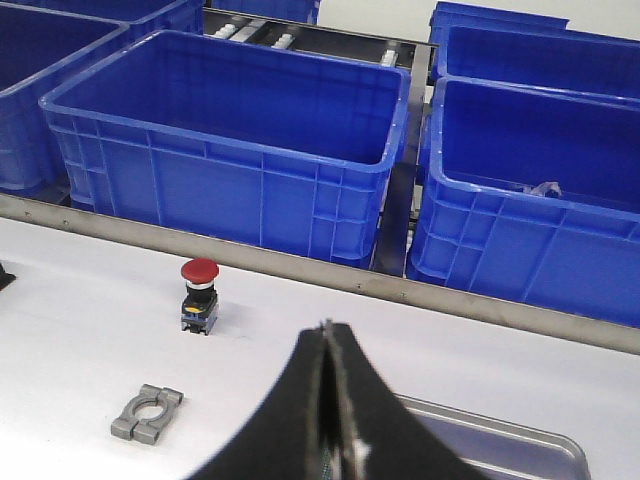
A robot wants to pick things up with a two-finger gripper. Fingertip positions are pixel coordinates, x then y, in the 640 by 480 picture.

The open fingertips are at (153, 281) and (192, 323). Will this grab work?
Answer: No

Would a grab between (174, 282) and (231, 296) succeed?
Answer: Yes

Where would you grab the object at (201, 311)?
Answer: [[171, 293], [229, 291]]

